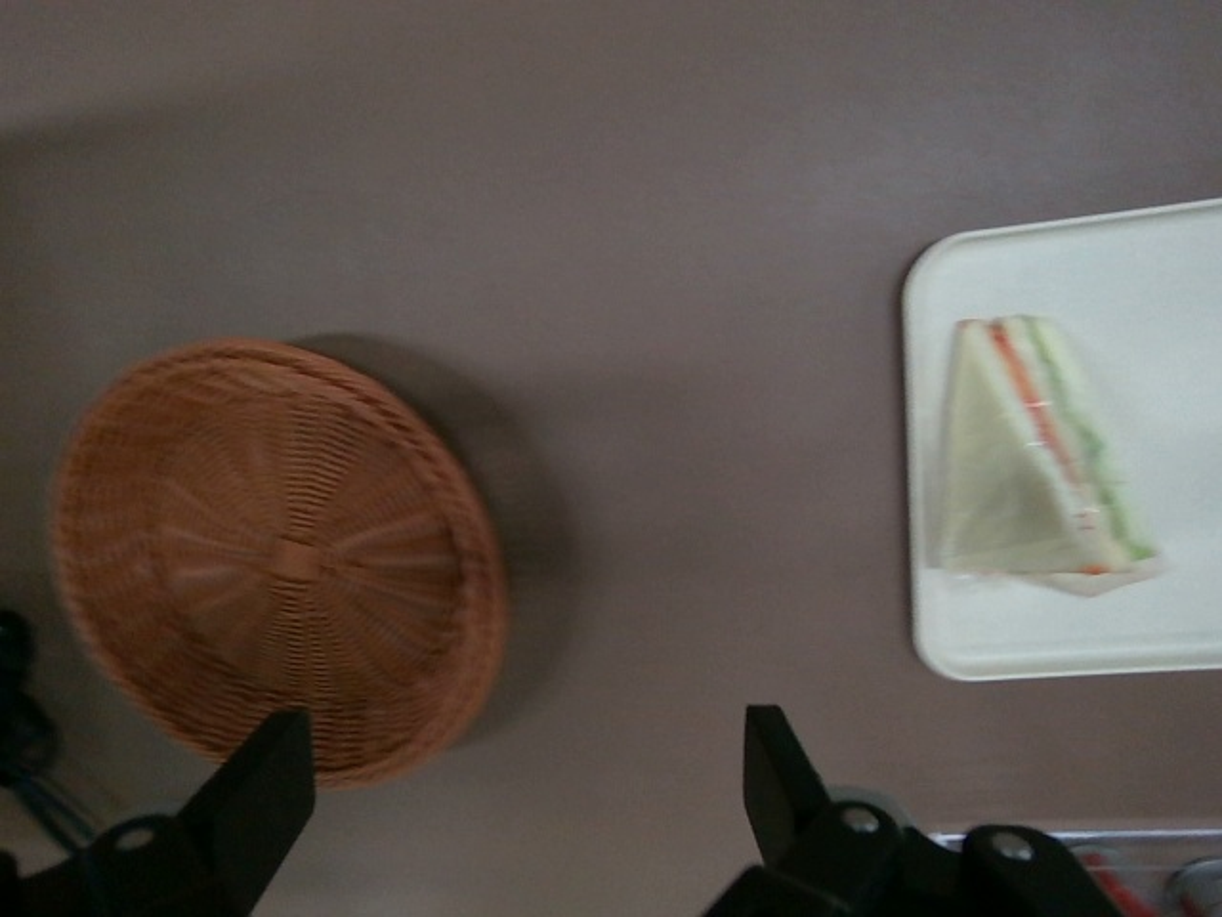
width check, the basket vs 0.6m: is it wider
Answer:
No.
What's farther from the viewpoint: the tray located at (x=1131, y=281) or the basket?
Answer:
The basket.
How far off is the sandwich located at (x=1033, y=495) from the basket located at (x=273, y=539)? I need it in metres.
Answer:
0.475m.
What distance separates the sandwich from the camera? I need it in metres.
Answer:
0.427m.
